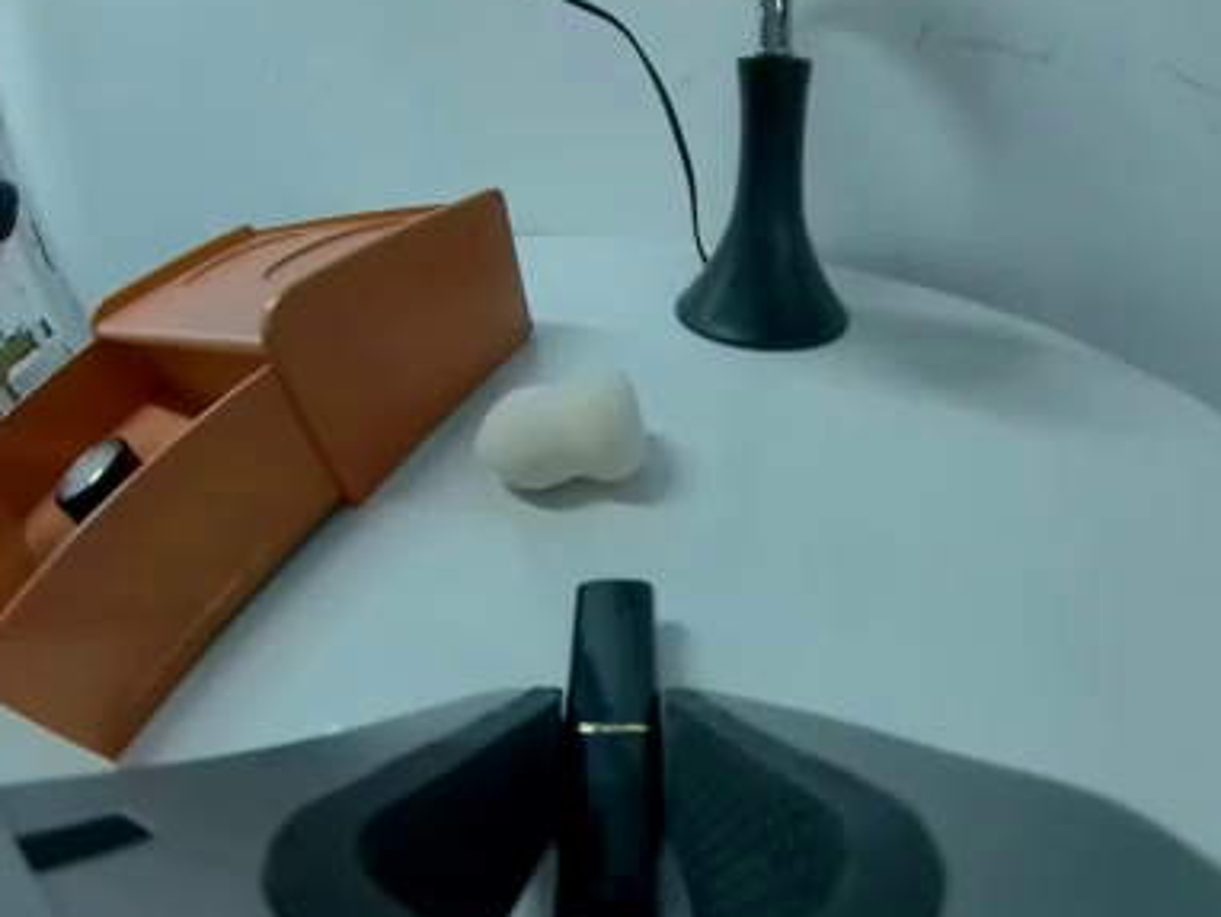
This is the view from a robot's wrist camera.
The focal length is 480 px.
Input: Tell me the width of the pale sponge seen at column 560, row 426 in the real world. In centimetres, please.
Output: Close to 3.1 cm.
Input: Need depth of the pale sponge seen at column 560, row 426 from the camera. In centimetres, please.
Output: I'd estimate 15.0 cm.
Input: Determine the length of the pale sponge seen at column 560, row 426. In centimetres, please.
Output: I'd say 5.8 cm.
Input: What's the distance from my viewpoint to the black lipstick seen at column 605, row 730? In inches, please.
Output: 4.0 in or so.
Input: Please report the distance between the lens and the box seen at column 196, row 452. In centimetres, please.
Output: I'd estimate 11.4 cm.
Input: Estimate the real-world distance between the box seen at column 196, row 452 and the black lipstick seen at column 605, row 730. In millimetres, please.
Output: Roughly 135 mm in a straight line.
